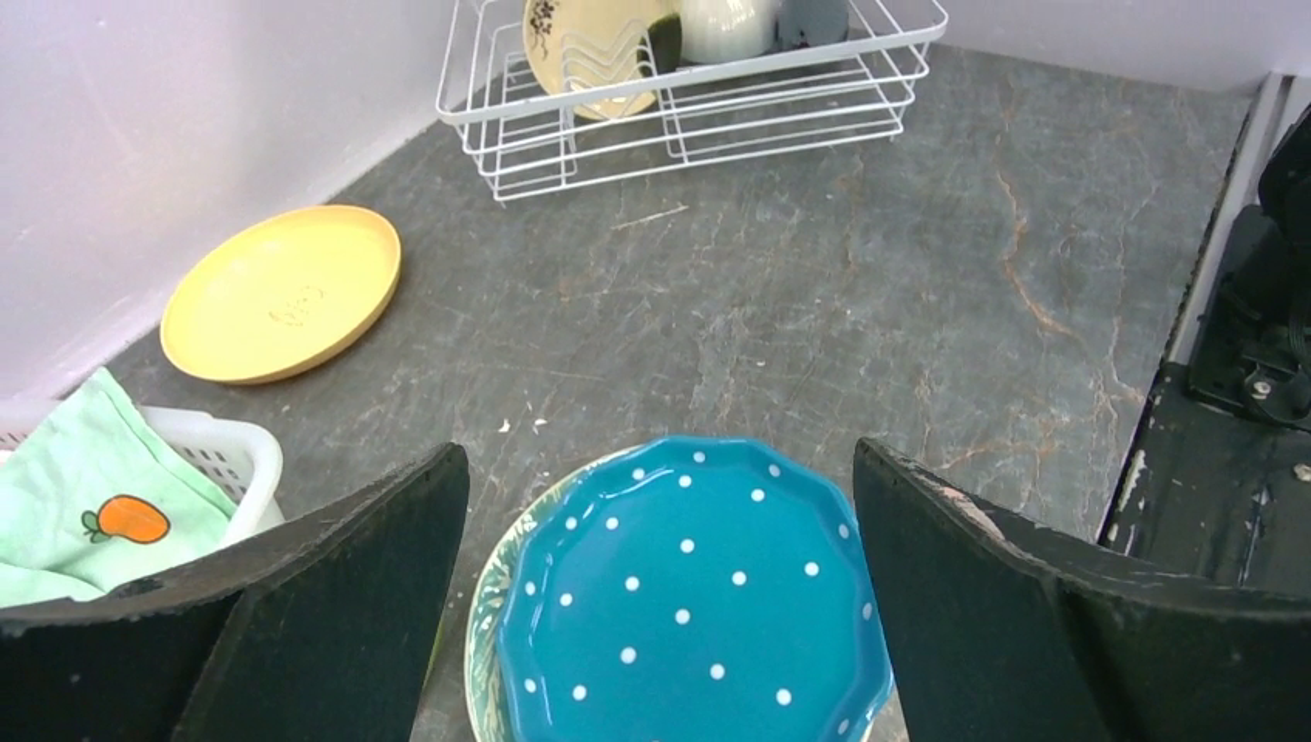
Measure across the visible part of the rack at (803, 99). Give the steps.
Physical size: about 50.7 cm
Opposite edges: (438, 100), (914, 100)
Size in the image = 914 - 438 = 476 px
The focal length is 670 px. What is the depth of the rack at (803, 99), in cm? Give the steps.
Depth = focal length * physical size / size in the image = 670 * 50.7 / 476 = 71.4 cm
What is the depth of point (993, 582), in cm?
8.4
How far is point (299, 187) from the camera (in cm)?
66.8
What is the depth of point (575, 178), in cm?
63.2
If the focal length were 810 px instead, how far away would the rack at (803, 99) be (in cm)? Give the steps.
Depth = focal length * physical size / size in the image = 810 * 50.7 / 476 = 86.3 cm
